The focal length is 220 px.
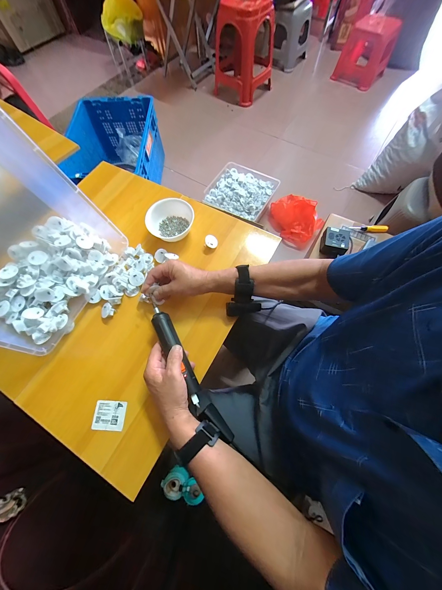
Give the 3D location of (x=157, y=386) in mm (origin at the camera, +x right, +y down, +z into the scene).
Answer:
(-104, 149, 359)

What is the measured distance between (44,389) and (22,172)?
416 mm

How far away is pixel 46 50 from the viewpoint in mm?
1555

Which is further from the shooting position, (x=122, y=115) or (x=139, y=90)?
(x=139, y=90)

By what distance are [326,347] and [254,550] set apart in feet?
0.90

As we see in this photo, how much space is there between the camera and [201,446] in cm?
33.2

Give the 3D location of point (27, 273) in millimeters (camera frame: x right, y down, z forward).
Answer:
(-394, -43, 447)

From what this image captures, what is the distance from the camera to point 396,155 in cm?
101.1

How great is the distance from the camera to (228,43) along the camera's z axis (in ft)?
4.35

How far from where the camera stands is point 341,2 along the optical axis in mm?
1578

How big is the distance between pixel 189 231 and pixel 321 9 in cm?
225.6

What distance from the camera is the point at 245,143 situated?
4.762ft

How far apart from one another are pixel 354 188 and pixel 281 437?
1.27m

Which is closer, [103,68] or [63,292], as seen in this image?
[63,292]

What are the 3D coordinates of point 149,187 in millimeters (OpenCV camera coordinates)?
(-204, -308, 631)

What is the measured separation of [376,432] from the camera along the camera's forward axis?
0.23 meters

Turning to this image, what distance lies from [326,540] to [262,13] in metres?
2.00

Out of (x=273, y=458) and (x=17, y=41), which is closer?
(x=273, y=458)

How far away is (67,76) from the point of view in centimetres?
159.4

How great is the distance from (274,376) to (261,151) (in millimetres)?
1460

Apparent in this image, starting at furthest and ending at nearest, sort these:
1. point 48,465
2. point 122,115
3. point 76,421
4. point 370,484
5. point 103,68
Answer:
1. point 103,68
2. point 122,115
3. point 48,465
4. point 76,421
5. point 370,484

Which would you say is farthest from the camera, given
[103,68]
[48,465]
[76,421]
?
[103,68]

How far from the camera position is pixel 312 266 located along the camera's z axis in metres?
0.41
